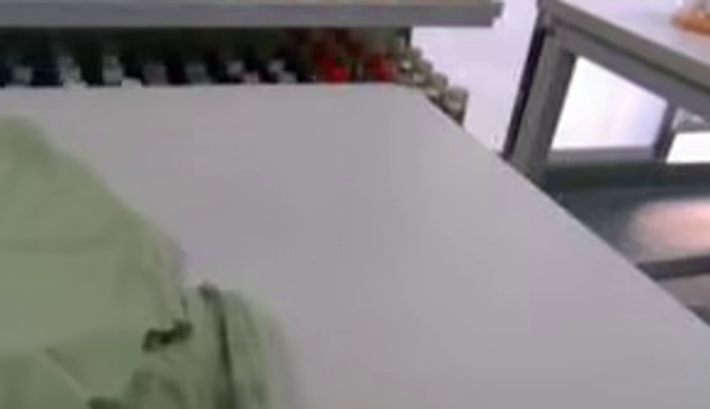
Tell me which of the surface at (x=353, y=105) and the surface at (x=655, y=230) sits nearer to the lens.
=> surface at (x=353, y=105)
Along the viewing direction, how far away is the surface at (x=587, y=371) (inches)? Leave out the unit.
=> 16.3
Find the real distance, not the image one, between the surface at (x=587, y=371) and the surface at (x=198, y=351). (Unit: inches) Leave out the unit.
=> 7.7
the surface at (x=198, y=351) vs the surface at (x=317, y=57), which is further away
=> surface at (x=317, y=57)
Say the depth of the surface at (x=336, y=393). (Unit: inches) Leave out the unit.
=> 14.4
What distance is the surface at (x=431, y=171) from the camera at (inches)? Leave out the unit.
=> 23.7
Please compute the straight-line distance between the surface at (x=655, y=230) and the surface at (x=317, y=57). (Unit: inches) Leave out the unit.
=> 51.4
